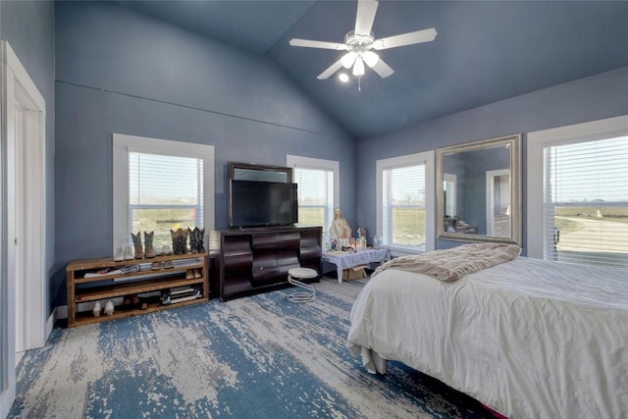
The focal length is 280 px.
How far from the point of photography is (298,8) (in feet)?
11.3

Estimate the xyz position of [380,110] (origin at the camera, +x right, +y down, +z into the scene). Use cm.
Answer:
(109, -163, 454)

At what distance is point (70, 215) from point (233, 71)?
2.82m

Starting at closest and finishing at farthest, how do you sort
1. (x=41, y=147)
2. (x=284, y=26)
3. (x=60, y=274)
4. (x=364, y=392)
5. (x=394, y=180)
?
(x=364, y=392) → (x=41, y=147) → (x=60, y=274) → (x=284, y=26) → (x=394, y=180)

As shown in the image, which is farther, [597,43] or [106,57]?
[106,57]

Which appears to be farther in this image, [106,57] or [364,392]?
[106,57]

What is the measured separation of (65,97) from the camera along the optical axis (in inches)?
120

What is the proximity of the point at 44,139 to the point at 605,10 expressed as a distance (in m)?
5.09

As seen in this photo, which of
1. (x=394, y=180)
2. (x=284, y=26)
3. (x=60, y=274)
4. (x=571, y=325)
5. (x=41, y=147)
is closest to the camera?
(x=571, y=325)

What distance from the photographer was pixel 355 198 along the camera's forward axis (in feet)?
18.3

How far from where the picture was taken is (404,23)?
3.13m

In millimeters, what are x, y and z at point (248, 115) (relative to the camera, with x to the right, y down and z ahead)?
(-1010, -1458, 4285)

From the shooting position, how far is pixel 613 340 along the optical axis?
3.76 ft

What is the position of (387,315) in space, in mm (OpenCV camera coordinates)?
(490, 710, 1855)

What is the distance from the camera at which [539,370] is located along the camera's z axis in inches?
50.2

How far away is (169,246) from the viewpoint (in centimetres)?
349

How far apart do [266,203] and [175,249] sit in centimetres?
136

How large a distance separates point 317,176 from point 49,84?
364 cm

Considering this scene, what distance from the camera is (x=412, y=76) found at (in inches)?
147

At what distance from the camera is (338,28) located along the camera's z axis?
354cm

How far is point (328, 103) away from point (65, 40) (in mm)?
3541

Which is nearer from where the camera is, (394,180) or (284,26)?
(284,26)

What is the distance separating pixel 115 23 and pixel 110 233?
250 centimetres
